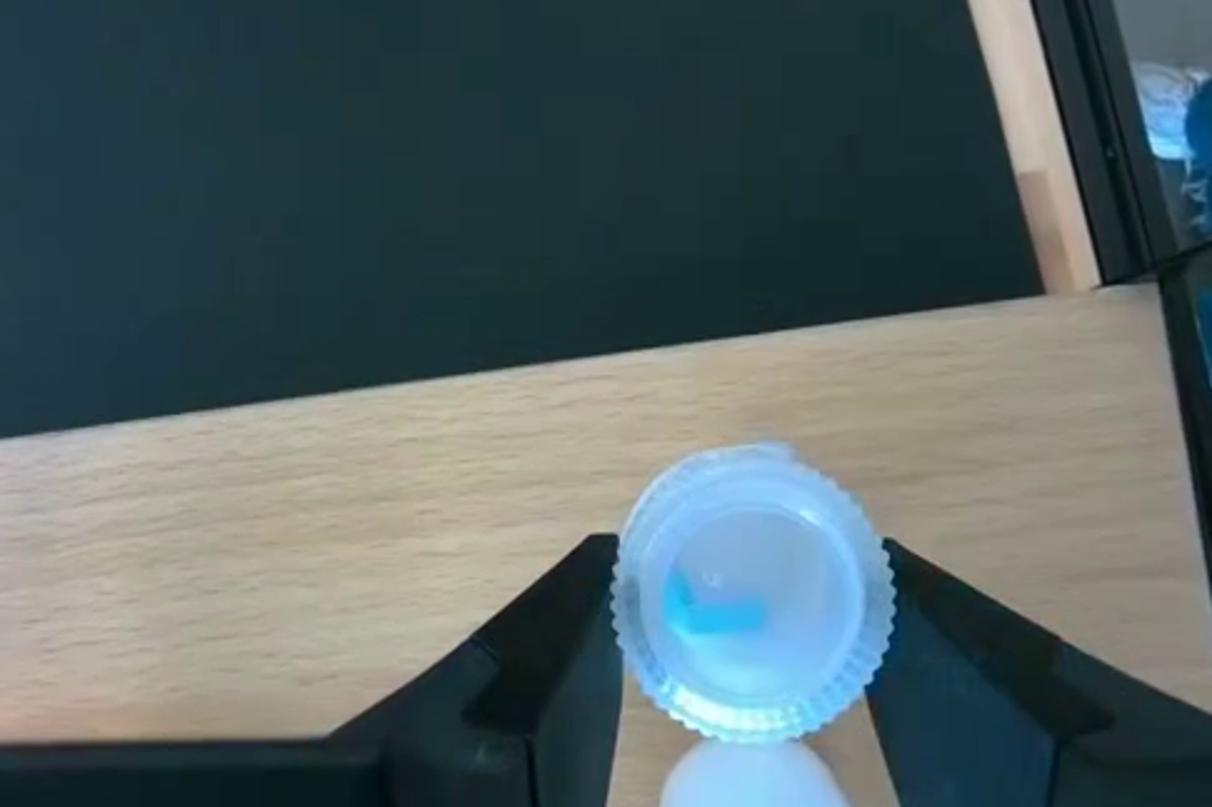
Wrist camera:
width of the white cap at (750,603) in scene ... 3 centimetres
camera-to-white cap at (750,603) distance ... 9 centimetres
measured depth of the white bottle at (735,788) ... 13 centimetres
